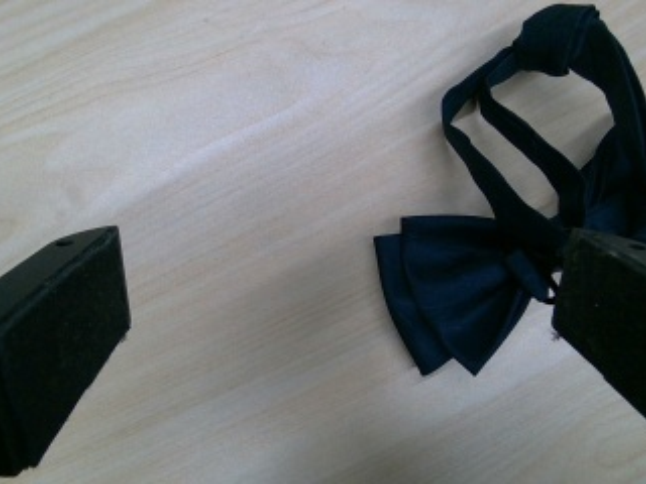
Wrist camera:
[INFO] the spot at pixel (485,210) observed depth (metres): 0.157
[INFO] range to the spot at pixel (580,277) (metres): 0.087
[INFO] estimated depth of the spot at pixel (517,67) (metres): 0.152
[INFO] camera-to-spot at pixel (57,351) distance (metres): 0.069
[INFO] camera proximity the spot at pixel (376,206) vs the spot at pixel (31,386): spot at pixel (31,386)
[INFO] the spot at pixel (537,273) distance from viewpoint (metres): 0.135
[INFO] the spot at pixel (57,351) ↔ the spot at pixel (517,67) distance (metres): 0.158
